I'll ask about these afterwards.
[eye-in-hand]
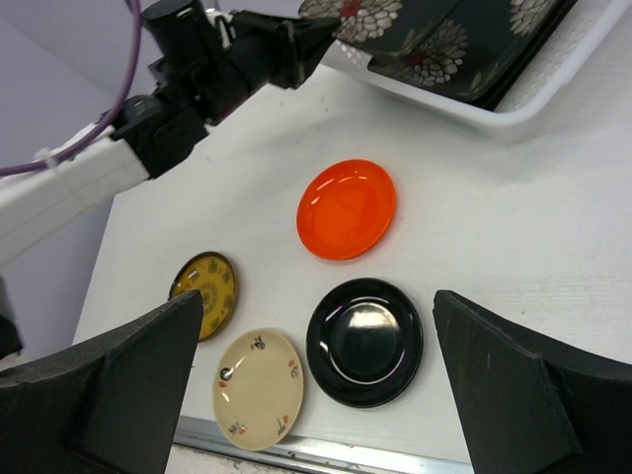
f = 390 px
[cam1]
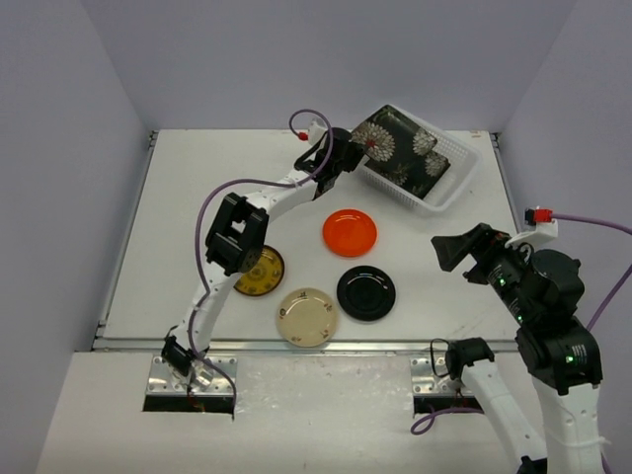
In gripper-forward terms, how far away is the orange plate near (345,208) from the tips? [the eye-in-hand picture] 31.2 centimeters.
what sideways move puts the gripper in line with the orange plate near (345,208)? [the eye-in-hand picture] Right 4.0 centimeters.
